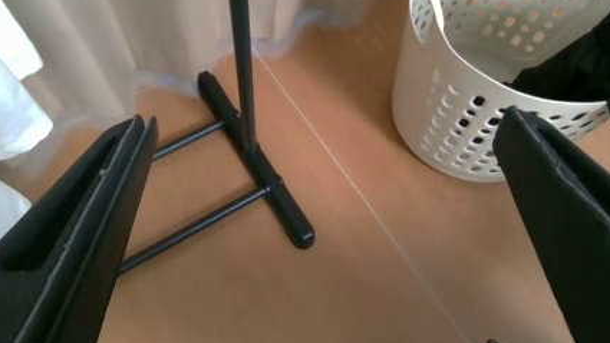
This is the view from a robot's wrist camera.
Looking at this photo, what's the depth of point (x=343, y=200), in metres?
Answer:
~0.870 metres
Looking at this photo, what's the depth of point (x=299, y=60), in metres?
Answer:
~1.006 metres
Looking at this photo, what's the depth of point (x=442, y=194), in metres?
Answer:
~0.887 metres
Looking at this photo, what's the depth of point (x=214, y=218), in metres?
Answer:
~0.814 metres
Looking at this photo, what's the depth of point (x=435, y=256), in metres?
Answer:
~0.834 metres
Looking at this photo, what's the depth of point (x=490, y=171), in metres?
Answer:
~0.825 metres
